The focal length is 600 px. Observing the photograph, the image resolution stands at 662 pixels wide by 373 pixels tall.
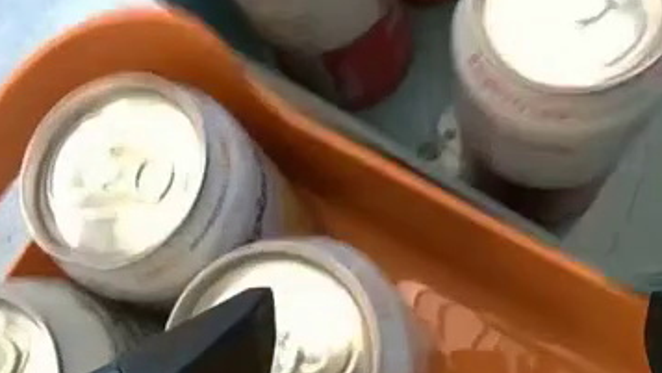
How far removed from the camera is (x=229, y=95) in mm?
210

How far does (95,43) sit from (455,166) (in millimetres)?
155

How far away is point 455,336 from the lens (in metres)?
0.25

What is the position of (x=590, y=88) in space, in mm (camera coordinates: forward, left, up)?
(149, -66, 25)

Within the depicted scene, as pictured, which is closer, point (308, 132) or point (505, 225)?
point (505, 225)

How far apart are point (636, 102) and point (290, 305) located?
10.5cm

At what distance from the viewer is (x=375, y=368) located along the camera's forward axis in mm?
135

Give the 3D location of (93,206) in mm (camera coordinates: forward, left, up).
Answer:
(170, 64, -6)

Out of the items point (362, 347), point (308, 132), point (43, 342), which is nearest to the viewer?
point (362, 347)

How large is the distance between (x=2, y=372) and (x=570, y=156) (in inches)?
6.49

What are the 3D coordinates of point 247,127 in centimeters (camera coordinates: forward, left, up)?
(22.7, 3.0, 2.2)

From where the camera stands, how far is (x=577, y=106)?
154 millimetres

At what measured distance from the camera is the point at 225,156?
0.562 ft

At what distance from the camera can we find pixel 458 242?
0.21m

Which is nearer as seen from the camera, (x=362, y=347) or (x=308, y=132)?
(x=362, y=347)

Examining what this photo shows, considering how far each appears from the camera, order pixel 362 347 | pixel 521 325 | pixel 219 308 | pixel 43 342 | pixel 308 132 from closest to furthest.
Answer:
1. pixel 219 308
2. pixel 362 347
3. pixel 43 342
4. pixel 308 132
5. pixel 521 325

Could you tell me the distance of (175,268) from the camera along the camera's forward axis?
16.5 cm

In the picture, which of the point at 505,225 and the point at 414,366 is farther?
the point at 505,225

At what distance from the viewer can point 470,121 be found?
0.19m

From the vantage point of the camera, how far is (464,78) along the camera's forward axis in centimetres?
17.2

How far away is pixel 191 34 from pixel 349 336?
109mm

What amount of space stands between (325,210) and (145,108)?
0.11 meters

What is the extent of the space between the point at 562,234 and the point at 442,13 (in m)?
0.12
